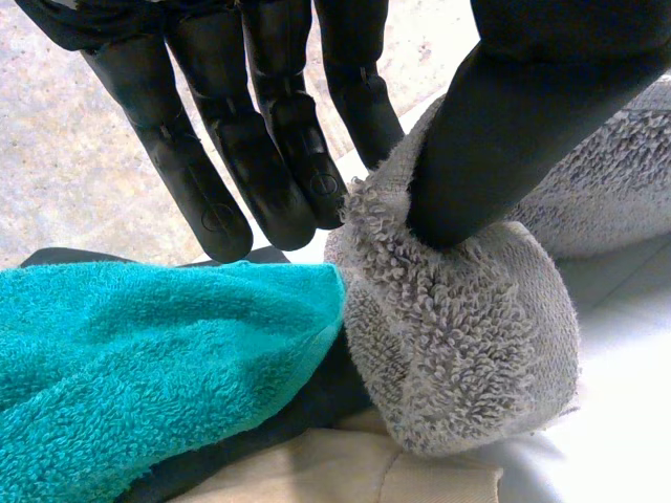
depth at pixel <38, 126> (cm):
54.4
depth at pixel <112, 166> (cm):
58.5
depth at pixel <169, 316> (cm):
20.5
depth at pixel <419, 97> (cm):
71.6
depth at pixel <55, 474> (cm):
12.8
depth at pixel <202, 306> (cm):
21.4
